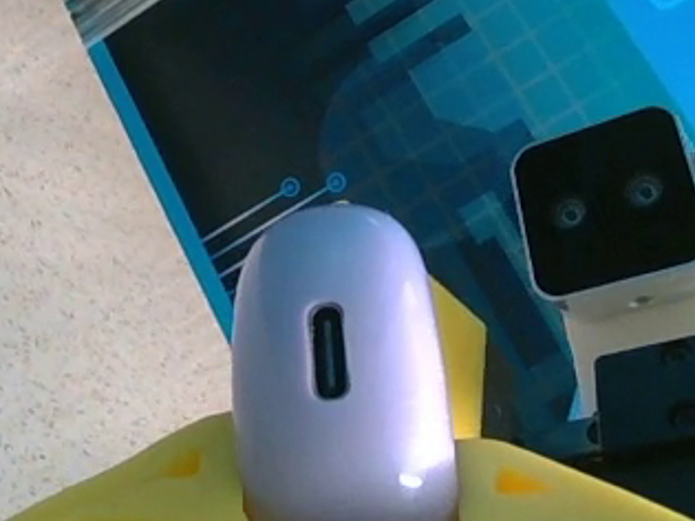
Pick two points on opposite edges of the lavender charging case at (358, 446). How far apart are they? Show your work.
True size ≈ 1.9 cm
Opposite edges: (236, 443), (454, 450)
Apparent size = √((454 - 236)² + (450 - 443)²) = 218 px
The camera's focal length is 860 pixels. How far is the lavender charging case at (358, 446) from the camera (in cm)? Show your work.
Depth = focal length × true size / apparent size = 860 × 1.9 / 218 = 7.5 cm
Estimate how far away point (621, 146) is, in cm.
20.2
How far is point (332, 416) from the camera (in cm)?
7.3
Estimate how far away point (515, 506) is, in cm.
7.4
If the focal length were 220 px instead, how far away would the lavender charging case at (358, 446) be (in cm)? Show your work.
Depth = focal length × true size / apparent size = 220 × 1.9 / 218 = 1.9 cm
